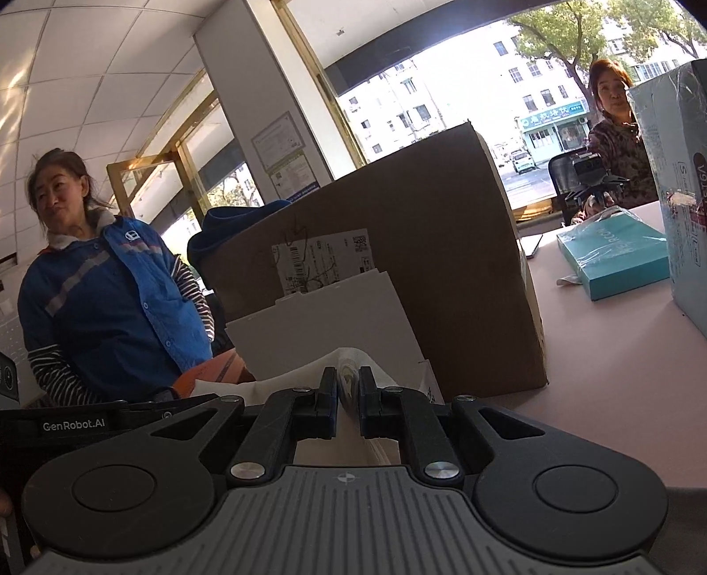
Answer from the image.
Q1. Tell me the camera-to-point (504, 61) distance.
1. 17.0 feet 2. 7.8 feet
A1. 2. 7.8 feet

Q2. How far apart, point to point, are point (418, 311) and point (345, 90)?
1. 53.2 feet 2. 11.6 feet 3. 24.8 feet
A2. 2. 11.6 feet

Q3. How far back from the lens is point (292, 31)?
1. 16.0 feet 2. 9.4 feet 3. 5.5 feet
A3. 3. 5.5 feet

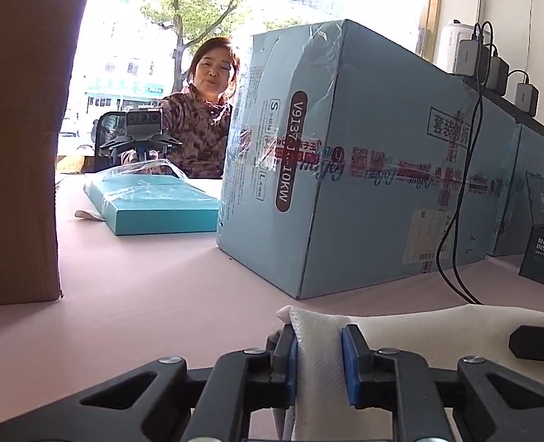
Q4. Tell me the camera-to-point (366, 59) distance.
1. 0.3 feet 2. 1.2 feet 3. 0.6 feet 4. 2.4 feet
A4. 2. 1.2 feet

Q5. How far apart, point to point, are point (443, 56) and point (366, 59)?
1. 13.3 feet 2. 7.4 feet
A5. 2. 7.4 feet

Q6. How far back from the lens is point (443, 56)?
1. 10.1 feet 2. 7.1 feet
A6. 2. 7.1 feet

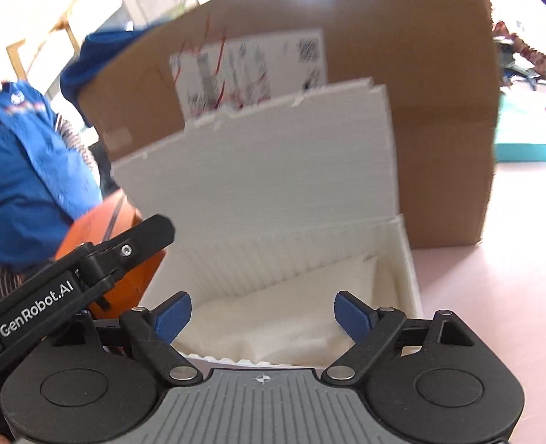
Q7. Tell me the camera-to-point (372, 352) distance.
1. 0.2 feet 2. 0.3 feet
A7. 1. 0.2 feet

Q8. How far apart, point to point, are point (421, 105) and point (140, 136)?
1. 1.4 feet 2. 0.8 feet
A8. 2. 0.8 feet

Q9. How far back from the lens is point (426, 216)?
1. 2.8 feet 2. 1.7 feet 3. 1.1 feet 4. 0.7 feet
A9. 4. 0.7 feet

